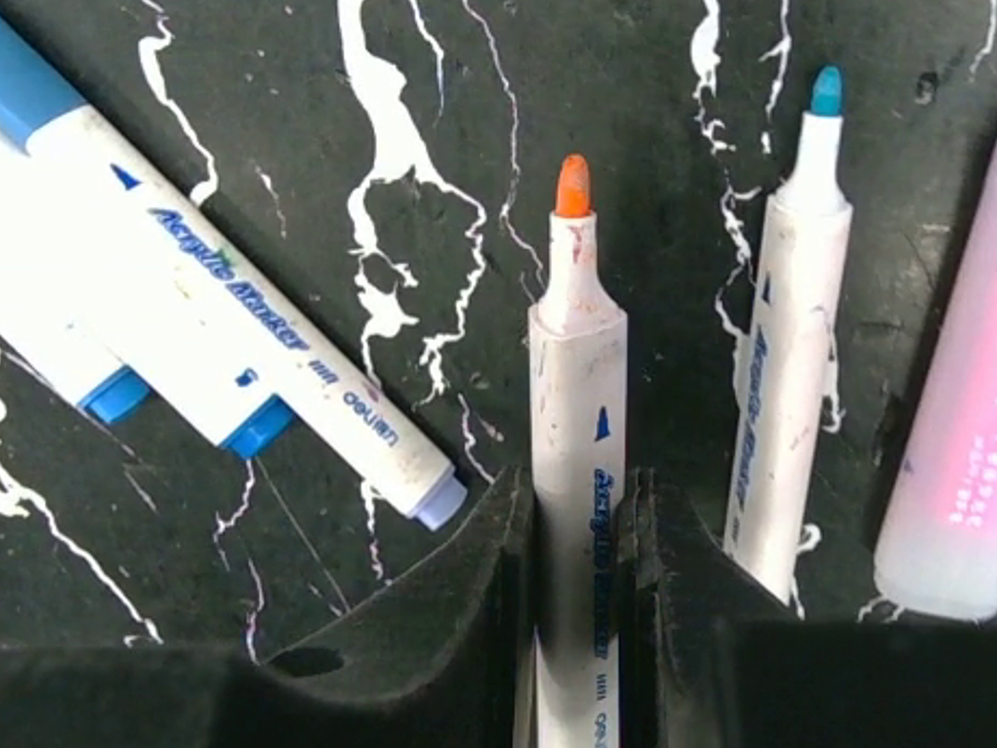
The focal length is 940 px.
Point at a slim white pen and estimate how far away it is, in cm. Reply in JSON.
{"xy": [578, 321], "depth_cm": 12.4}
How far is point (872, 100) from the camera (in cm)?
13.7
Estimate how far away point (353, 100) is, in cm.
14.9
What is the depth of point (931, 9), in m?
0.130
